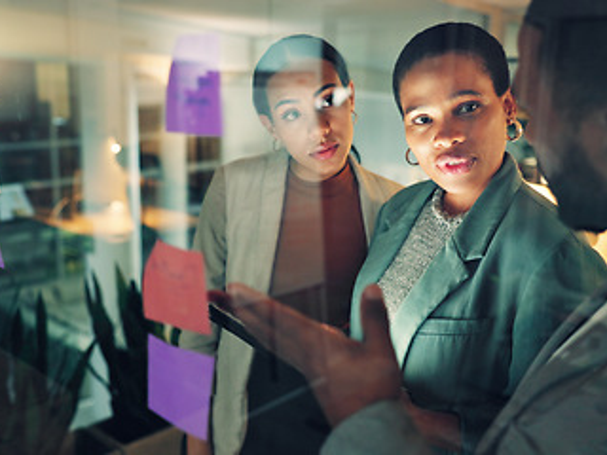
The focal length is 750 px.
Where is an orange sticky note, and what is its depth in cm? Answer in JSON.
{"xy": [177, 289], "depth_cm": 64.2}
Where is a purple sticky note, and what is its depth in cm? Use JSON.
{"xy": [181, 385], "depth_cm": 66.8}
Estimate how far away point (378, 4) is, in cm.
47.3
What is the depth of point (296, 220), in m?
0.55
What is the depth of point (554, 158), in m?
0.42
